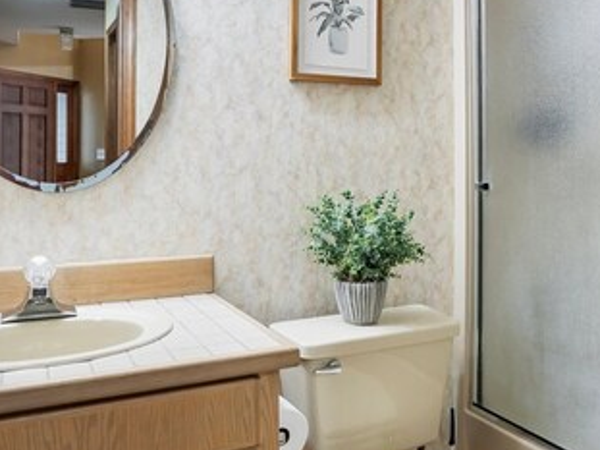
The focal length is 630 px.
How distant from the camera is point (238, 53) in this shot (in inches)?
72.0

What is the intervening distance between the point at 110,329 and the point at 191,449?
46 centimetres

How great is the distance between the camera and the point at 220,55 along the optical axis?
1808 mm

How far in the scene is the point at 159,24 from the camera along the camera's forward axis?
1.72m

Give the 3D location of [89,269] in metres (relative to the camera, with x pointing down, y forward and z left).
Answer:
(0.11, 1.67, 0.53)

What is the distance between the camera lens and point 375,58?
1.99 metres

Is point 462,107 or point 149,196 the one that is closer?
point 149,196

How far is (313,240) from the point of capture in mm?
1806

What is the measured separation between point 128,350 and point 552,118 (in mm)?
1274

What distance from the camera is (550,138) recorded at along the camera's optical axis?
175 cm

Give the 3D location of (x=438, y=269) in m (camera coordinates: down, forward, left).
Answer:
(0.15, 2.19, -0.49)

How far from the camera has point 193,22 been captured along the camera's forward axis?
1.76 meters

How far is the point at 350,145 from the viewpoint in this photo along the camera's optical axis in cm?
201

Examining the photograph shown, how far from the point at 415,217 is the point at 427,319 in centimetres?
40

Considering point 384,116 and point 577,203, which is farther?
point 384,116

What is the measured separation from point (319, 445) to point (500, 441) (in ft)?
2.18

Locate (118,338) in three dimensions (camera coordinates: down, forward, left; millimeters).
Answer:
(261, 1543, 419)

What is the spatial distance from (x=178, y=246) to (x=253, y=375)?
64 centimetres

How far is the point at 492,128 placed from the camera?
2.00 meters

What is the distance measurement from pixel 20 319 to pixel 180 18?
2.87 feet
